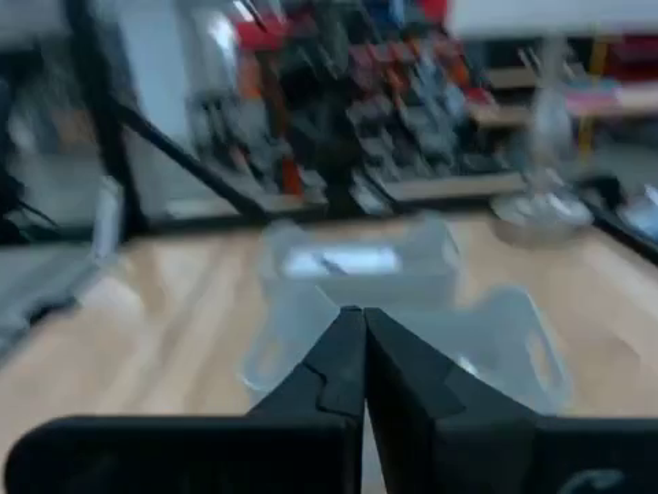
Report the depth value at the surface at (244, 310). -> 50.5 centimeters.
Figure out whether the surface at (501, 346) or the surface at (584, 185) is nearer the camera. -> The surface at (501, 346).
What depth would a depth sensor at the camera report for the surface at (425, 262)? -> 52.7 centimeters.
